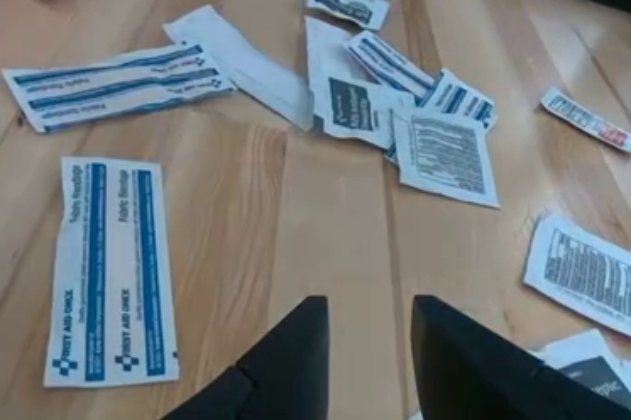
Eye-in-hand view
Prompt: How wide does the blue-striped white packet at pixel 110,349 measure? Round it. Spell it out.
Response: three centimetres

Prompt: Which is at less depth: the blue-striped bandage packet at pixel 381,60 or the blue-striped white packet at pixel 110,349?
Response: the blue-striped white packet

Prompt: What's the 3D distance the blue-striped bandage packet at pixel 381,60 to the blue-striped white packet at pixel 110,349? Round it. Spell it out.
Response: twenty-one centimetres

